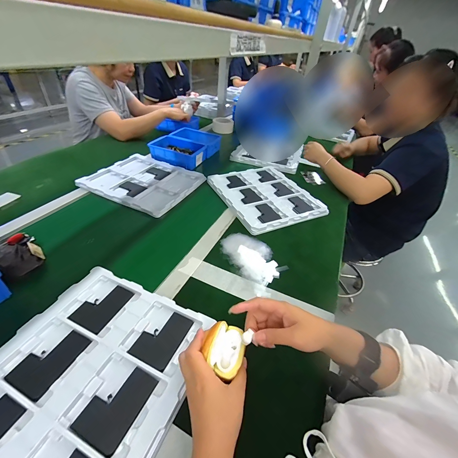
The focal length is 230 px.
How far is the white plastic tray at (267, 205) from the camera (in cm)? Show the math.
Opposite edges: (207, 177), (328, 214)
Real size ≈ 42.2 cm
Size in pixels = sqrt((328 - 207)^2 + (214 - 177)^2) = 127 px
Distance = focal length * real size / size in pixels = 230 * 42.2 / 127 = 76.4 cm
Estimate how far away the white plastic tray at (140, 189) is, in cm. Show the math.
Opposite edges: (75, 182), (206, 179)
Real size ≈ 44.5 cm
Size in pixels = sqrt((206 - 75)^2 + (182 - 179)^2) = 131 px
Distance = focal length * real size / size in pixels = 230 * 44.5 / 131 = 78.1 cm
